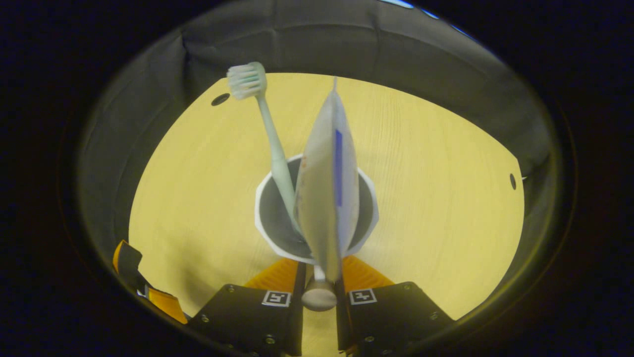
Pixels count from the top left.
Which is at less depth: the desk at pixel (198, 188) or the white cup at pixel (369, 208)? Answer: the white cup
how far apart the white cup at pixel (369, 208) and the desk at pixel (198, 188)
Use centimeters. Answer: around 22.9 centimeters
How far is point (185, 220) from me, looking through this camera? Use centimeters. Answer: around 17.2 centimeters
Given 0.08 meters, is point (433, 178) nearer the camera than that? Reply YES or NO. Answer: NO
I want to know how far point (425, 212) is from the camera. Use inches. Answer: around 6.3 inches
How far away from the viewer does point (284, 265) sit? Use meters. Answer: around 0.106 meters
